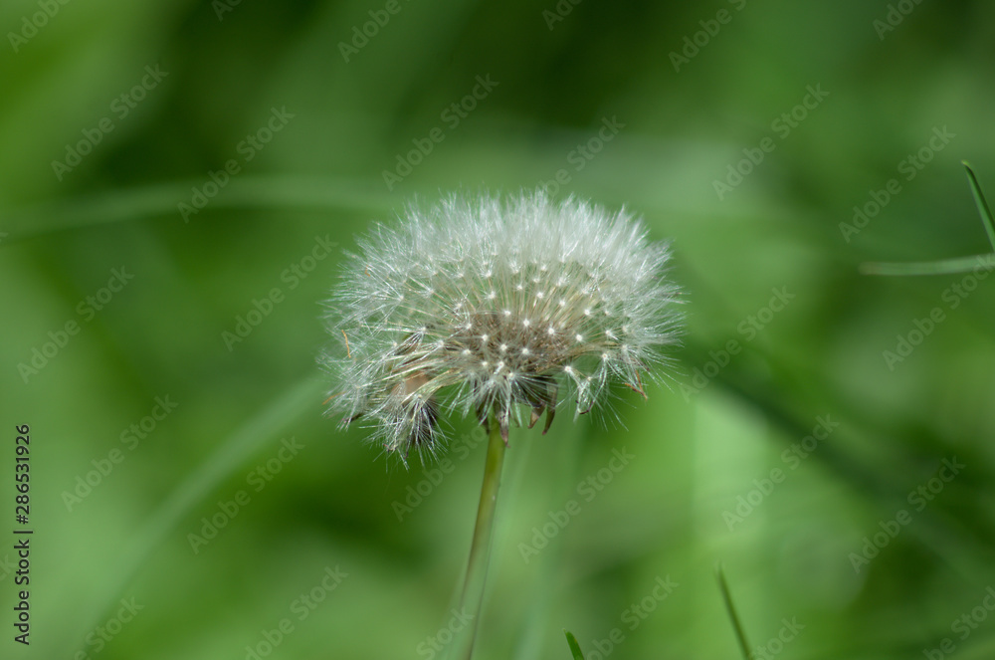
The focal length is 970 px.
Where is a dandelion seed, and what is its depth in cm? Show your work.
Location: (505, 312)
Opposite edges: (323, 356), (664, 276)
Size in the image = sqrt((664 - 323)^2 + (356 - 276)^2) = 350 px
Physical size ≈ 4.2 cm
Distance from the camera = focal length * physical size / size in the image = 970 * 4.2 / 350 = 11.6 cm
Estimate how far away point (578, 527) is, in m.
0.155
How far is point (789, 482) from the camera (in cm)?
15.0
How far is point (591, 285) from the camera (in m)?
0.117
